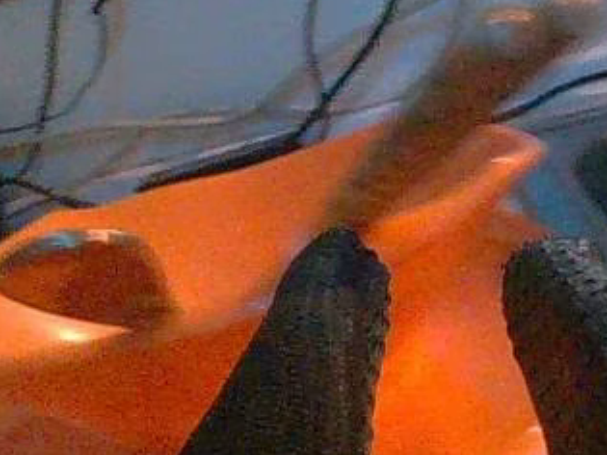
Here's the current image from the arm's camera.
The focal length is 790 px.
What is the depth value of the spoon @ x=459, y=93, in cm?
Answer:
11.3 centimetres.
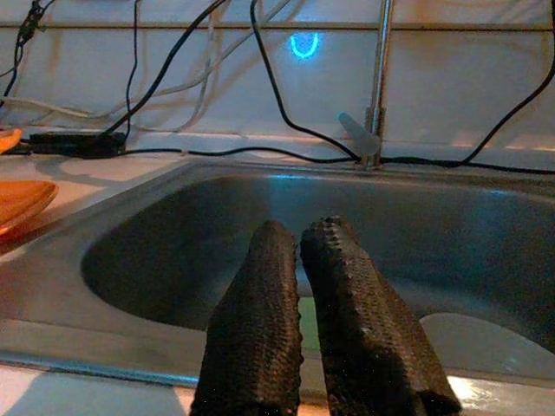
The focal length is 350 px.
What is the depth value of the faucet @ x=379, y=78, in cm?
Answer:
47.1 centimetres.
